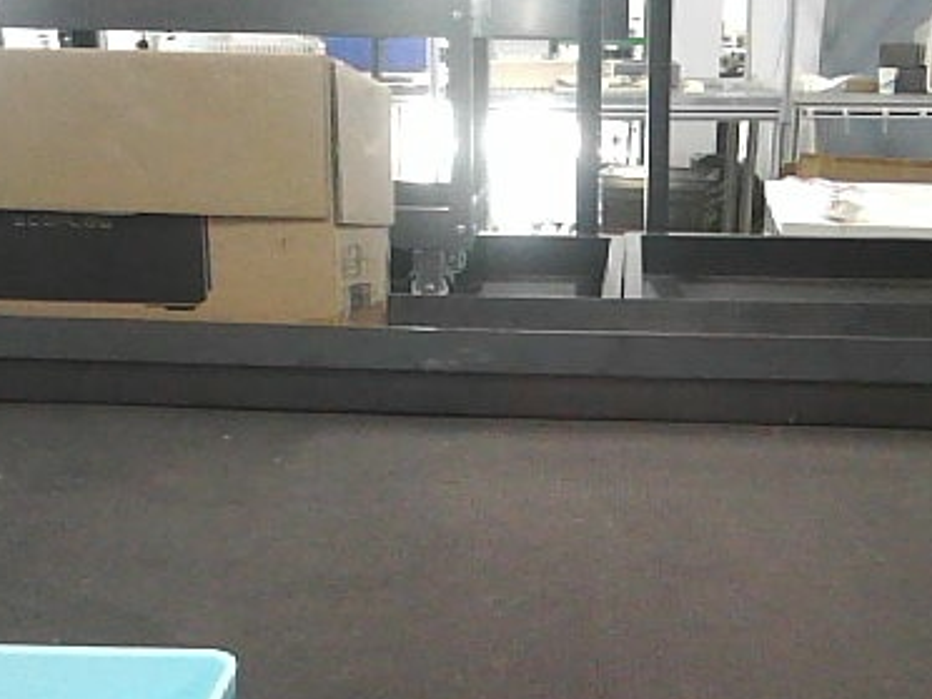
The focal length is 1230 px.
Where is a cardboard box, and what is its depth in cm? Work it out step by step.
Pixel: (23, 184)
Edges: (76, 315), (82, 52)
Size in the image = sqrt((82 - 76)^2 + (315 - 52)^2) = 263 px
True size: about 21.1 cm
Depth = focal length * true size / size in the image = 1230 * 21.1 / 263 = 98.7 cm
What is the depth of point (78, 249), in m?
1.021
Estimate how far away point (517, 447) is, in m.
0.956
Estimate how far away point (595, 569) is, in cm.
76.3
